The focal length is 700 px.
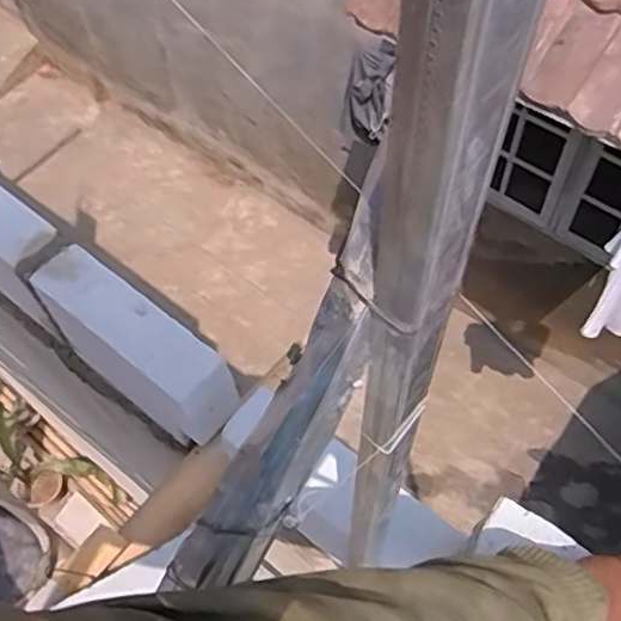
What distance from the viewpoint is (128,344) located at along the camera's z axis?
82.0cm

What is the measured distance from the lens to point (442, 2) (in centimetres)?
12.8

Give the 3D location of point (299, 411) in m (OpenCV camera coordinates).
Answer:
(-0.004, 0.037, 0.257)

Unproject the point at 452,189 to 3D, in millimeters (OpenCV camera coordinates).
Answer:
(35, -30, 172)

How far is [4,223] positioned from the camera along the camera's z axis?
0.93 m

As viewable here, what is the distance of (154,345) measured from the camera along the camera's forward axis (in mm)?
818

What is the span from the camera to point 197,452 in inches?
35.93

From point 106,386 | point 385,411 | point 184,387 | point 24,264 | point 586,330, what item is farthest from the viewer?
point 586,330

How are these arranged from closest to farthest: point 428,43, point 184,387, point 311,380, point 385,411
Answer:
point 428,43
point 311,380
point 385,411
point 184,387

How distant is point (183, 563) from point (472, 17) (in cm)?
24.6

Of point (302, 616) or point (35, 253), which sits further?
point (35, 253)

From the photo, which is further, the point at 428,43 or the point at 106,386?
the point at 106,386

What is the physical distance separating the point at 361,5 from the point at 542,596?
2.68m

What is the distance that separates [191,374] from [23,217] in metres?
0.33

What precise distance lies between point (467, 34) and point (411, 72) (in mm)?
16

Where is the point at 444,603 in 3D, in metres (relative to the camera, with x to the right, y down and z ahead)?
(0.059, 0.128, 0.299)

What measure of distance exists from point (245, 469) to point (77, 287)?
0.66 metres

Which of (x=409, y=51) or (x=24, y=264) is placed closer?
(x=409, y=51)

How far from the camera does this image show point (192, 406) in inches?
31.26

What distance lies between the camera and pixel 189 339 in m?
0.83

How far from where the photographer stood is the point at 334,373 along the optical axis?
0.802 feet

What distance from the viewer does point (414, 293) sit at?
207mm
